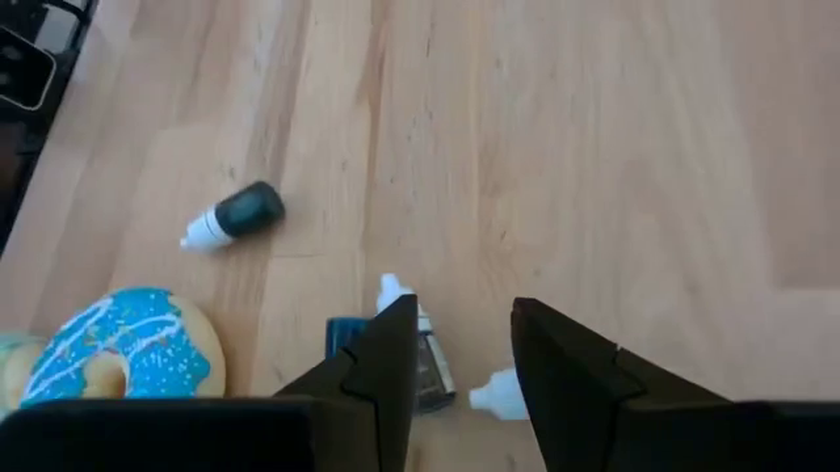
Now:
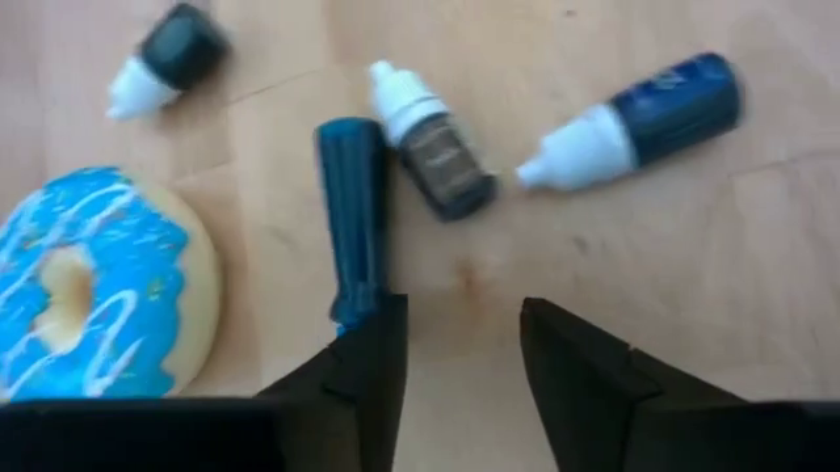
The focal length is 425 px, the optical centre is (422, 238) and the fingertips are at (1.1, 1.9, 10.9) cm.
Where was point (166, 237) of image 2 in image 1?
[193, 369]
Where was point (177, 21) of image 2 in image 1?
[251, 195]
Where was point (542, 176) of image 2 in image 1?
[487, 404]
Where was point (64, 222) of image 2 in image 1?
[121, 334]
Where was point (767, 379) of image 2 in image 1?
out of view
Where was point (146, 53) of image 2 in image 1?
[222, 213]
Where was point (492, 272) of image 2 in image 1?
[439, 466]
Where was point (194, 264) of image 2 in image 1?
[207, 392]
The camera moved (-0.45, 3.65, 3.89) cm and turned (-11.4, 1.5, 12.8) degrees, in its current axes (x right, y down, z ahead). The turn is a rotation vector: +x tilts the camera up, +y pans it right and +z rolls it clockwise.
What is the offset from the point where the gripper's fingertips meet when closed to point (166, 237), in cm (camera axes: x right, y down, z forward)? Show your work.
Match in image 1: (193, 369)
Lens distortion: small
With the camera's turn undone = (193, 369) rotated by (11.4, -1.5, -12.8) degrees = (215, 329)
Parallax in y = 329 - 237 = 92 px
Pixels from centre = 329 - 238 = 91 px
Depth = (focal length * move down - pixels from centre * move ahead) / parallax = (425 * 3.65 - 91 * 3.89) / 92 = (1551.25 - 353.99) / 92 = 1197.26 / 92 = 13.0 cm
Right of the camera = (x - centre x) * depth / focal length = (166 - 422) * 13.0 / 425 = -7.8 cm
Down from the camera = (y - centre y) * depth / focal length = (237 - 238) * 13.0 / 425 = 0.0 cm
Offset = (right, down, depth) - fingertips = (-7.8, 0.0, 13.0) - (1.1, 1.9, 10.9) = (-8.9, -1.9, 2.1) cm
Is that point where the fingertips would close? no
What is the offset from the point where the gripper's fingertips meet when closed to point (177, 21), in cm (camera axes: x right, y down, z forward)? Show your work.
Match in image 1: (251, 195)
Lens distortion: small
With the camera's turn undone = (251, 195) rotated by (11.4, -1.5, -12.8) degrees = (217, 149)
Parallax in y = 149 - 21 = 128 px
Pixels from centre = 149 - 238 = -89 px
Depth = (focal length * move down - pixels from centre * move ahead) / parallax = (425 * 3.65 - (-89) * 3.89) / 128 = (1551.25 - (-346.21)) / 128 = 1897.46 / 128 = 14.8 cm
Right of the camera ~ -8.6 cm
Down from the camera ~ -7.7 cm
Offset = (right, down, depth) - fingertips = (-8.6, -7.7, 14.8) - (1.1, 1.9, 10.9) = (-9.7, -9.6, 3.9) cm
Is that point where the fingertips would close? no
